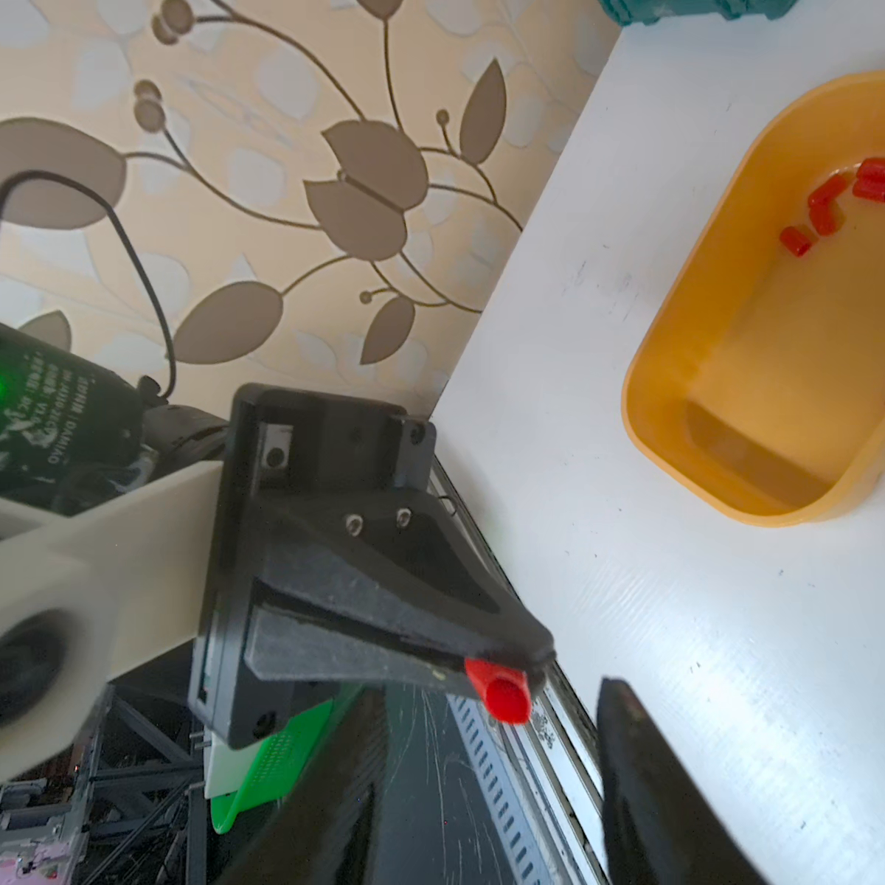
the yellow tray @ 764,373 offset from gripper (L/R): Right: 19.8 cm
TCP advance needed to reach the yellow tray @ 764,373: 27.4 cm
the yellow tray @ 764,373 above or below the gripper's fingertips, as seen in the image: Above
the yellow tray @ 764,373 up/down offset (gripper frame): Down: 3.4 cm
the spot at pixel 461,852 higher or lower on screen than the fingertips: Lower
